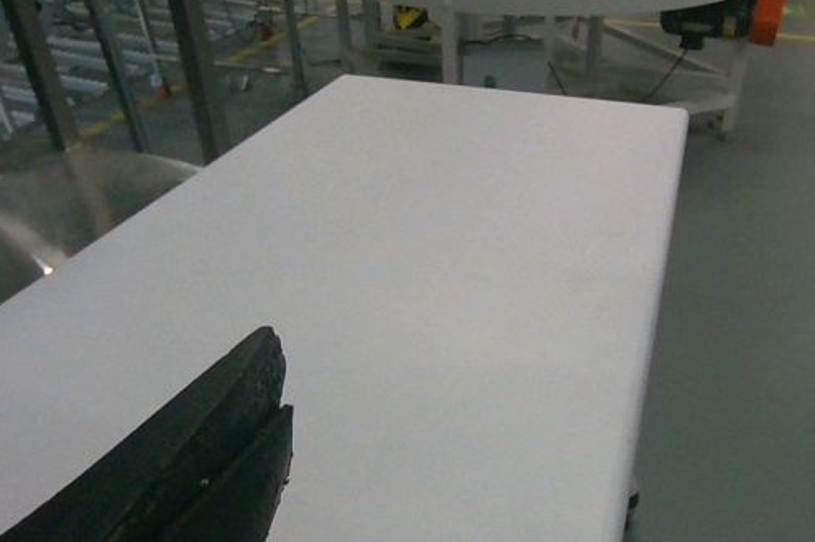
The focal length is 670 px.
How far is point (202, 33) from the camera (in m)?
1.124
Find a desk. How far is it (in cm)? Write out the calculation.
Location: (424, 271)
Edges: (6, 303), (649, 357)
Apparent size = sqrt((649 - 6)^2 + (357 - 303)^2) = 645 px
Physical size ≈ 48.4 cm
Distance = focal length * physical size / apparent size = 670 * 48.4 / 645 = 50.3 cm
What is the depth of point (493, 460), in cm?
38.0
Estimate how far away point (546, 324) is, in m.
0.485
